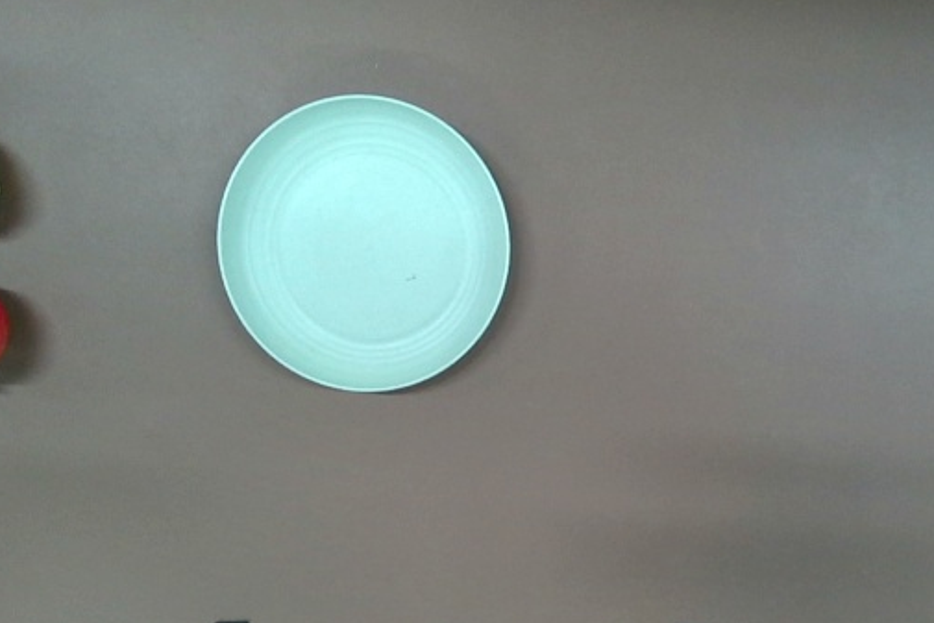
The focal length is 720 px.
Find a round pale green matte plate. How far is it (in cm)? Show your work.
Position in the image: (361, 235)
Endpoints: (364, 95), (364, 390)
Size in pixels = 390 - 95 = 295 px
Real size ≈ 22.5 cm
Depth = focal length · real size / size in pixels = 720 · 22.5 / 295 = 54.9 cm
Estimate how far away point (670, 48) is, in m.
0.546
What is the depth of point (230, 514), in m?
0.604
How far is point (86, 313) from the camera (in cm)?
58.3
